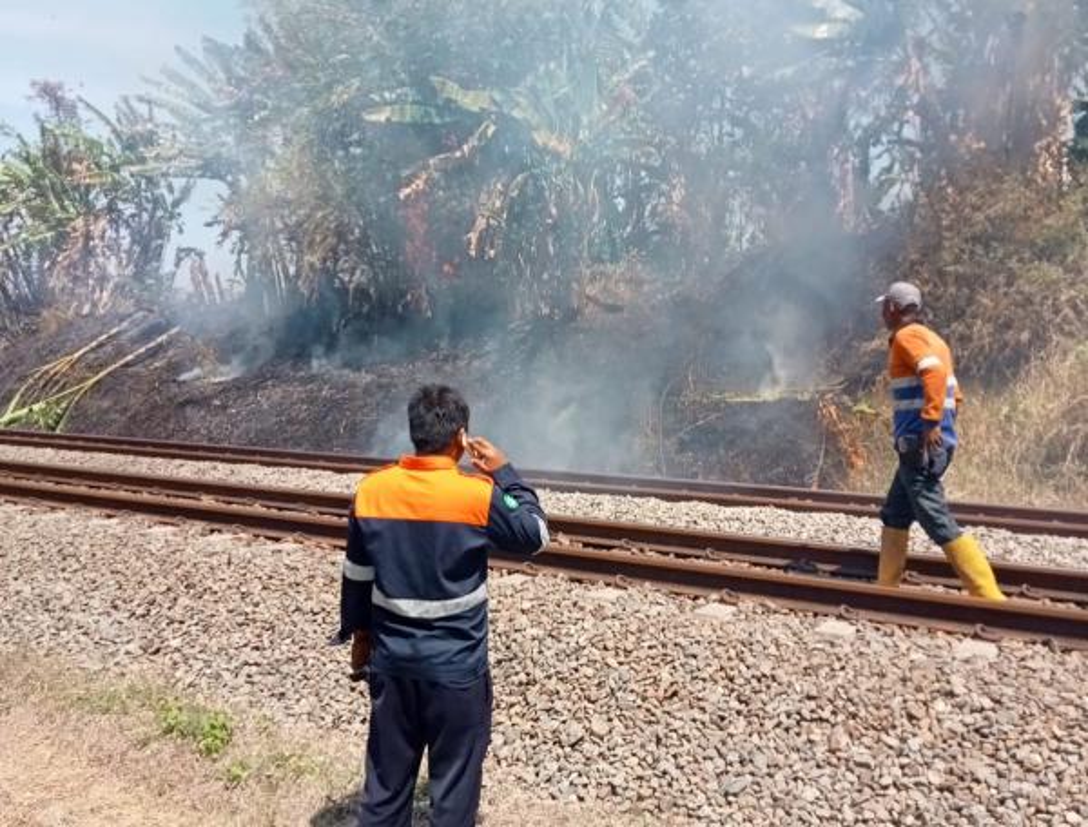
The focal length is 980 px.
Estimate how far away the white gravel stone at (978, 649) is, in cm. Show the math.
Edge pixels: (952, 649), (998, 651)
True span ≈ 23.3 cm
Span in pixels = √((998 - 952)² + (651 - 649)²) = 46 px
Depth = focal length · true span / span in pixels = 980 · 23.3 / 46 = 496.4 cm
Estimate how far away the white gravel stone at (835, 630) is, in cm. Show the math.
Edge pixels: (816, 626), (856, 634)
True span ≈ 22.2 cm
Span in pixels = √((856 - 816)² + (634 - 626)²) = 41 px
Depth = focal length · true span / span in pixels = 980 · 22.2 / 41 = 530.6 cm
